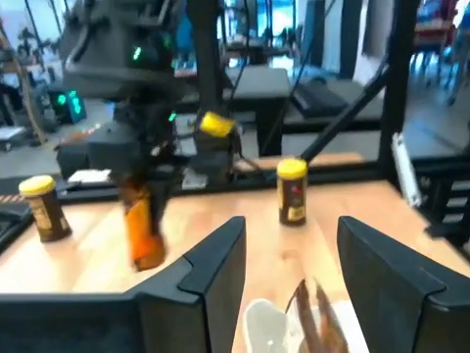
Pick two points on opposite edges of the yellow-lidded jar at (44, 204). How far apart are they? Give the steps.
Physical span ≈ 11.3 cm
Edges: (32, 176), (59, 238)
Apparent span = √((59 - 32)² + (238 - 176)²) = 68 px
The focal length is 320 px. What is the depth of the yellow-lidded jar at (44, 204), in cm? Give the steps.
Distance from the camera = focal length × physical span / apparent span = 320 × 11.3 / 68 = 53.2 cm
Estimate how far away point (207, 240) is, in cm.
8.3
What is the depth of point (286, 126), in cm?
92.6
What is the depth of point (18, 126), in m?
4.011
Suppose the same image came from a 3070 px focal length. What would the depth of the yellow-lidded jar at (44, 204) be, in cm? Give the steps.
Distance from the camera = focal length × physical span / apparent span = 3070 × 11.3 / 68 = 510.2 cm
